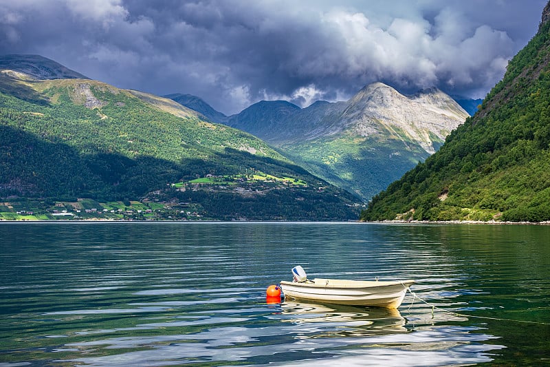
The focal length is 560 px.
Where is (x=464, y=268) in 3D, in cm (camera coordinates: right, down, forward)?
(2295, 1033, 6838)

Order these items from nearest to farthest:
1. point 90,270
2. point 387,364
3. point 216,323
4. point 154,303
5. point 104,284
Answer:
point 387,364 → point 216,323 → point 154,303 → point 104,284 → point 90,270

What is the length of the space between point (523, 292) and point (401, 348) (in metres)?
22.8

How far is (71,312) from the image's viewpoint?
41781mm

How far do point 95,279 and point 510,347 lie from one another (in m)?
44.8

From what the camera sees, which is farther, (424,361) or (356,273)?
(356,273)

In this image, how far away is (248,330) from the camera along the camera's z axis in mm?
36219

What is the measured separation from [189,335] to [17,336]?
33.7ft

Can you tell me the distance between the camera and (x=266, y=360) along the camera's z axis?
94.9 feet

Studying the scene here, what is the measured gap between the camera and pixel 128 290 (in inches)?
2109

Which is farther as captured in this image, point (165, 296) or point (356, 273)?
point (356, 273)

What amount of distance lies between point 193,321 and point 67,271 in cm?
3608

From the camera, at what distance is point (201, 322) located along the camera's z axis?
3850 cm

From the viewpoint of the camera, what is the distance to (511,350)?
30.0m

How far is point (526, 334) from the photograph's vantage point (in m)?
33.5

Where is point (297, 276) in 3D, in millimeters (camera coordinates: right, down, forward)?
(1918, 7966, 48438)

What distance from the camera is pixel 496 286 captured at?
53469 millimetres

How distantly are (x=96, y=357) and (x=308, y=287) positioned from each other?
67.0 feet

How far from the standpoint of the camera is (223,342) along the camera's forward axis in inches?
1292

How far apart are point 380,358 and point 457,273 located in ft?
127

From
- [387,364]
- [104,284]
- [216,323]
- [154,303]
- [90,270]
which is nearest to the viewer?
[387,364]

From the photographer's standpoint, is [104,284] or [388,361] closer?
[388,361]

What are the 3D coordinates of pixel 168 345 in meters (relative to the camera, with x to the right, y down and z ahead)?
(-5.98, 9.10, 31.80)
